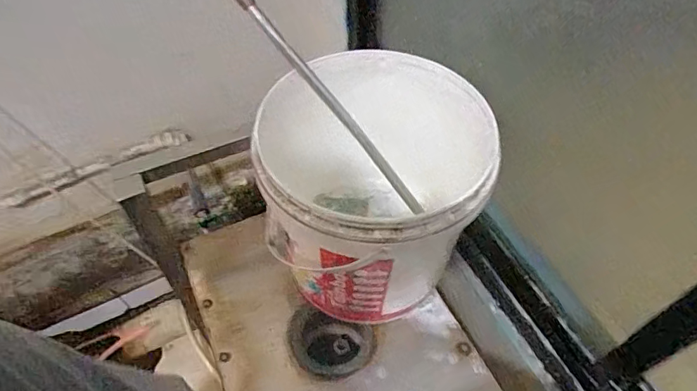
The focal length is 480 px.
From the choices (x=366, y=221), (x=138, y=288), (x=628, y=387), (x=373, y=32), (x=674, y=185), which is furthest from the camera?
(x=138, y=288)

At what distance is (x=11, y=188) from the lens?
1007 mm

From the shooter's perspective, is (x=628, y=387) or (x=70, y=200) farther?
(x=70, y=200)

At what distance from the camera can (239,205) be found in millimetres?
1361

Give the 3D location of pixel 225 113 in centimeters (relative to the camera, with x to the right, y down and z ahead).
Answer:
(-28.0, -18.8, 108.8)

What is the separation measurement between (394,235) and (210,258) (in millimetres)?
465

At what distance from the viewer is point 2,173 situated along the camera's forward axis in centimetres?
97.7

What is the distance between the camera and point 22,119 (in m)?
0.944

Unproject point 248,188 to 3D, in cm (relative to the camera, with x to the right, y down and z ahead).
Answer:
(-27.4, -1.8, 130.6)

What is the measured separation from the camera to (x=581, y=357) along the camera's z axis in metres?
0.672

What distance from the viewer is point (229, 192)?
1299 mm

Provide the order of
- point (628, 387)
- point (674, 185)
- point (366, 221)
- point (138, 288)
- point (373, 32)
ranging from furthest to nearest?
1. point (138, 288)
2. point (373, 32)
3. point (674, 185)
4. point (628, 387)
5. point (366, 221)

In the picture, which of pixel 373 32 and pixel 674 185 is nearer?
pixel 674 185

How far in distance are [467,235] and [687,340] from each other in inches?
13.15

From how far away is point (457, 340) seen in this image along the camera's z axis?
739 mm

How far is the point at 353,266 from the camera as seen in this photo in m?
0.549

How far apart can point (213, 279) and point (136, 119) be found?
0.421 meters

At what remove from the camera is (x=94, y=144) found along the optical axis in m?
1.023

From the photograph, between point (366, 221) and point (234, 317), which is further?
point (234, 317)

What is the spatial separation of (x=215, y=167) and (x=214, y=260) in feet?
1.415

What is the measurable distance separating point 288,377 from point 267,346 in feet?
0.190

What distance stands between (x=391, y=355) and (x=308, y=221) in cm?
30.8

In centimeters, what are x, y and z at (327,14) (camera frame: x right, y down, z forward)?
(-4.8, -41.4, 108.5)
